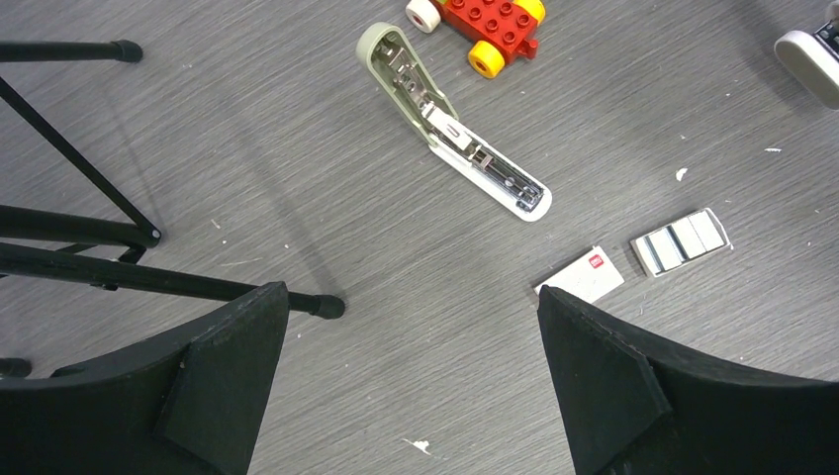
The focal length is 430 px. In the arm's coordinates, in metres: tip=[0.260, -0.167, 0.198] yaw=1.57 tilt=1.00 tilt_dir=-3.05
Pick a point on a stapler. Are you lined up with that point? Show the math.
Stapler: at (455, 139)
Where the gripper would land if lowered vertically: (448, 291)
Offset right in the image ≈ 0.009 m
Offset up in the image ≈ 0.106 m
Image right, in the arm's axes = (cos(yaw), sin(yaw)) = (cos(1.57), sin(1.57)) = (0.001, 1.000)
Image up, in the arm's axes = (-sin(yaw), cos(yaw)) = (-1.000, 0.001)
Move = offset right × image right + offset up × image up = 0.009 × (0.001, 1.000) + 0.106 × (-1.000, 0.001) = (-0.106, 0.009) m
Goal = tip + move = (0.260, -0.167) + (-0.106, 0.009) = (0.154, -0.158) m
Distance to move = √((-0.106)² + 0.009²) = 0.106 m
Lined up (within 0.02 m)? 0.106 ≥ 0.02, so no
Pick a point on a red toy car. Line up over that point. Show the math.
Red toy car: at (487, 22)
Where the gripper would land if lowered vertically: (448, 291)
Offset right in the image ≈ 0.034 m
Offset up in the image ≈ 0.196 m
Image right, in the arm's axes = (cos(yaw), sin(yaw)) = (cos(1.57), sin(1.57)) = (0.001, 1.000)
Image up, in the arm's axes = (-sin(yaw), cos(yaw)) = (-1.000, 0.001)
Move = offset right × image right + offset up × image up = 0.034 × (0.001, 1.000) + 0.196 × (-1.000, 0.001) = (-0.196, 0.034) m
Goal = tip + move = (0.260, -0.167) + (-0.196, 0.034) = (0.064, -0.133) m
Distance to move = √((-0.196)² + 0.034²) = 0.199 m
Already lined up (within 0.02 m)? 0.199 ≥ 0.02, so no
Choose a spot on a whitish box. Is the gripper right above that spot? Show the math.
Whitish box: at (584, 278)
Where the gripper would land if lowered vertically: (448, 291)
Offset right in the image ≈ 0.097 m
Offset up in the image ≈ 0.009 m
Image right, in the arm's axes = (cos(yaw), sin(yaw)) = (cos(1.57), sin(1.57)) = (0.001, 1.000)
Image up, in the arm's axes = (-sin(yaw), cos(yaw)) = (-1.000, 0.001)
Move = offset right × image right + offset up × image up = 0.097 × (0.001, 1.000) + 0.009 × (-1.000, 0.001) = (-0.009, 0.097) m
Goal = tip + move = (0.260, -0.167) + (-0.009, 0.097) = (0.251, -0.070) m
Distance to move = √((-0.009)² + 0.097²) = 0.097 m
Lined up (within 0.02 m)? 0.097 ≥ 0.02, so no
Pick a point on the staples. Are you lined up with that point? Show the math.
Staples: at (682, 241)
Where the gripper would land if lowered vertically: (448, 291)
Offset right in the image ≈ 0.166 m
Offset up in the image ≈ 0.034 m
Image right, in the arm's axes = (cos(yaw), sin(yaw)) = (cos(1.57), sin(1.57)) = (0.001, 1.000)
Image up, in the arm's axes = (-sin(yaw), cos(yaw)) = (-1.000, 0.001)
Move = offset right × image right + offset up × image up = 0.166 × (0.001, 1.000) + 0.034 × (-1.000, 0.001) = (-0.034, 0.166) m
Goal = tip + move = (0.260, -0.167) + (-0.034, 0.166) = (0.226, -0.001) m
Distance to move = √((-0.034)² + 0.166²) = 0.169 m
Lined up (within 0.02 m)? 0.169 ≥ 0.02, so no
